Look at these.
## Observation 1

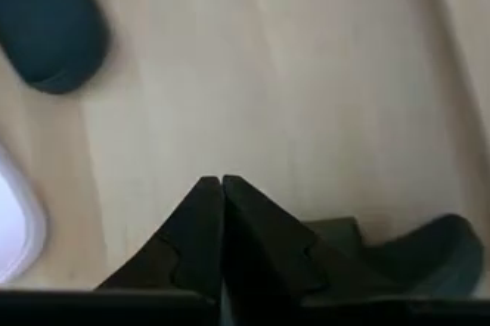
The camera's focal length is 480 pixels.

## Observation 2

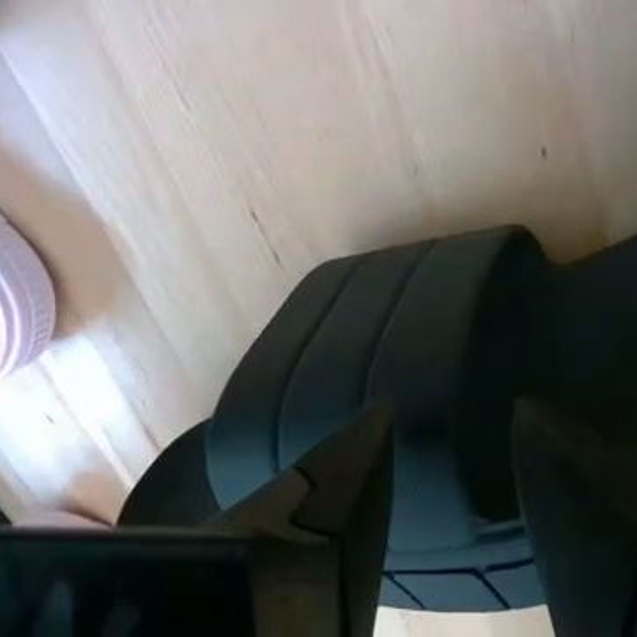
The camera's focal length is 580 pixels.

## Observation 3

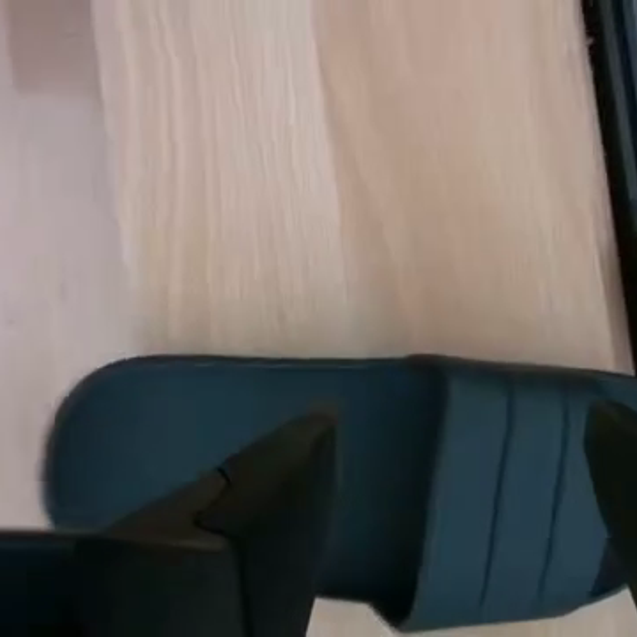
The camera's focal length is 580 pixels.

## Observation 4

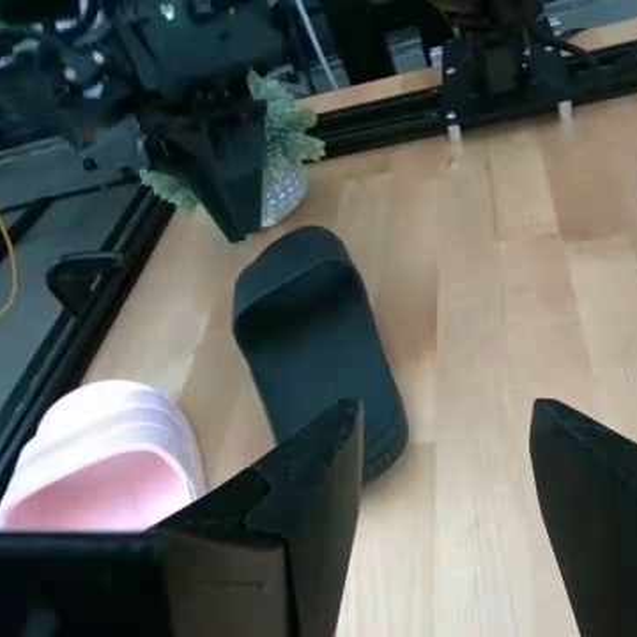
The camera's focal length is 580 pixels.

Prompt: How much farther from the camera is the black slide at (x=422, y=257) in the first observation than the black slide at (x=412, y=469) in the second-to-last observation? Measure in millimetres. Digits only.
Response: 45

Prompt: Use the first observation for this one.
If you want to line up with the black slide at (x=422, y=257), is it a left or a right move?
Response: right

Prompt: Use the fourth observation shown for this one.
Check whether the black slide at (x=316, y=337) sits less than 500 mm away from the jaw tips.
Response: yes

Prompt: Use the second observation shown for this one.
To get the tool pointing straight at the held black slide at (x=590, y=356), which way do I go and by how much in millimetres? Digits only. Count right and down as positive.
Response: +29, -9

